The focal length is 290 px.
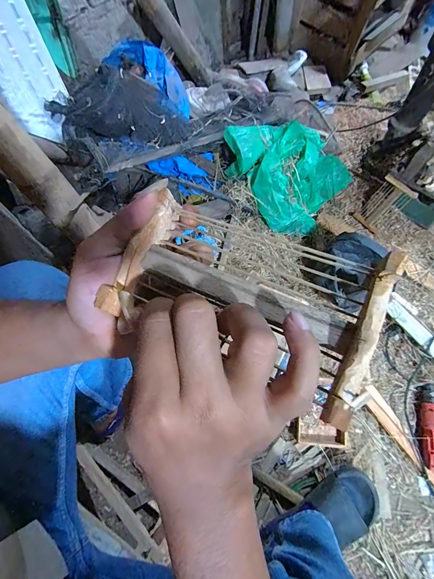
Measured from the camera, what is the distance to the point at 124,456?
730 millimetres

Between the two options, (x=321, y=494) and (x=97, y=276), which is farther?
(x=321, y=494)

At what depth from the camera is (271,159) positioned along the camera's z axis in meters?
0.843

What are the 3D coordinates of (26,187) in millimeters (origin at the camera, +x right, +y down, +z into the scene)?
(-363, -195, 544)

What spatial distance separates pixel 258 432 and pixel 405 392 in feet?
2.653

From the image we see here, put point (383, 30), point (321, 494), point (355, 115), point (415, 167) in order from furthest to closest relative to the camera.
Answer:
point (383, 30)
point (355, 115)
point (415, 167)
point (321, 494)

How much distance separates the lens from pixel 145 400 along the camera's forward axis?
0.436 feet

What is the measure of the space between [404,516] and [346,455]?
16.9 centimetres

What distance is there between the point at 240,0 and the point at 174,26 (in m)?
0.565

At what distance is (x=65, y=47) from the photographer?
887mm

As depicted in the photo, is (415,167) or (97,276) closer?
(97,276)

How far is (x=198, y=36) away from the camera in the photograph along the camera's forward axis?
44.20 inches

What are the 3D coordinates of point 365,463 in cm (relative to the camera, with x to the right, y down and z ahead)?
(35.9, 41.8, 68.7)

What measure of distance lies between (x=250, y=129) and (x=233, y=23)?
86.0cm

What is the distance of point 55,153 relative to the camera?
0.797m

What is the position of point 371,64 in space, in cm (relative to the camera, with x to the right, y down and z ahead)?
(70.3, -102.3, 129.7)

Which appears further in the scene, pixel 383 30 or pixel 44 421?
pixel 383 30

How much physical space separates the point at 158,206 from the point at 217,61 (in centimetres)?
143.1

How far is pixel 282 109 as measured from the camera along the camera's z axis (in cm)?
109.0

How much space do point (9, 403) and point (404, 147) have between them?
3.642 ft

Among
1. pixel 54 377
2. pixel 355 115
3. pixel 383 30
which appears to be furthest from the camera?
pixel 383 30

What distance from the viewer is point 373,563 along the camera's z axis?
0.635 meters

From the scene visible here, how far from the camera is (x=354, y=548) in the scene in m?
0.651
